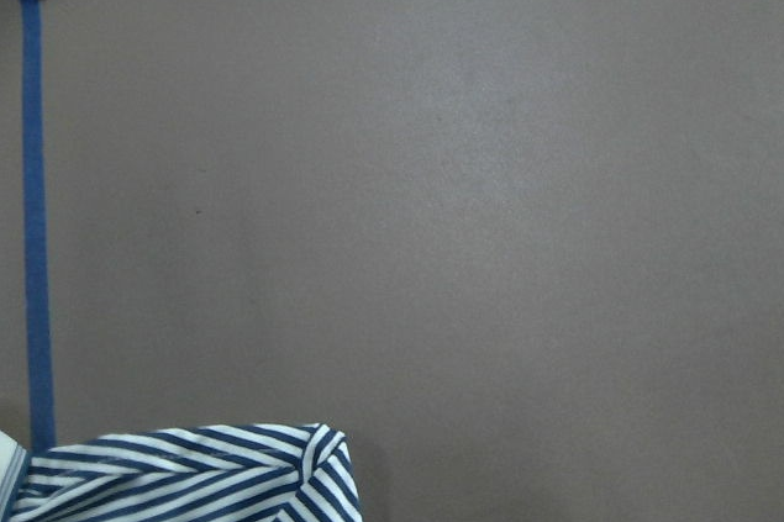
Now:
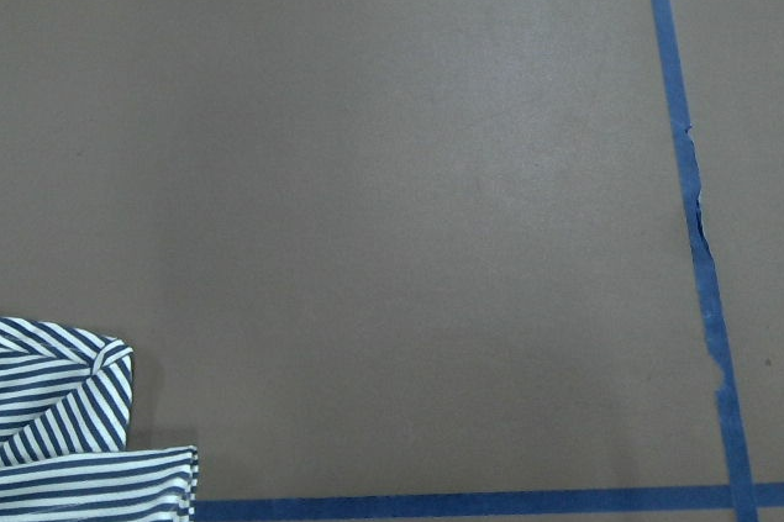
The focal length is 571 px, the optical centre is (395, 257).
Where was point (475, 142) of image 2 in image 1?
[670, 110]
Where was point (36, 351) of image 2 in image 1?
[209, 466]
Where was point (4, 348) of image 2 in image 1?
[163, 472]
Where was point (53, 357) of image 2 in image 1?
[239, 468]
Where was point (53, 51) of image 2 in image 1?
[136, 103]
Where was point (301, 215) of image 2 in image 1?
[497, 228]
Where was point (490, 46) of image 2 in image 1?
[645, 10]
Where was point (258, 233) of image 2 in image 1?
[452, 260]
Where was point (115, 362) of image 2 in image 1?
[332, 454]
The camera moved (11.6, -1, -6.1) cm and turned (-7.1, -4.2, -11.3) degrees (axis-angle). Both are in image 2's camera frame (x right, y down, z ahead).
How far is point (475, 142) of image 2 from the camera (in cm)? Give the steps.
In image 1: (670, 110)
Lens distortion: small
Corrected for the turn = (670, 110) rotated by (7.1, 4.2, 11.3) degrees = (768, 91)
Disparity in x = 768 - 475 = 293 px
Pixels from centre = 768 - 395 = 373 px
Depth = (focal length · move right - pixels from centre · move ahead) / disparity = (571 · 11.6 - 373 · (-6.1)) / 293 = (6623.6 - (-2275.3)) / 293 = 8898.9 / 293 = 30.4 cm
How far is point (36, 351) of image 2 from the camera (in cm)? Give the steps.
In image 1: (209, 466)
Lens distortion: small
Corrected for the turn = (209, 466) rotated by (7.1, 4.2, 11.3) degrees = (231, 352)
Disparity in x = 231 - 36 = 195 px
Pixels from centre = 231 - 395 = -164 px
Depth = (focal length · move right - pixels from centre · move ahead) / disparity = (571 · 11.6 - (-164) · (-6.1)) / 195 = (6623.6 - 1000.4) / 195 = 5623.2 / 195 = 28.8 cm
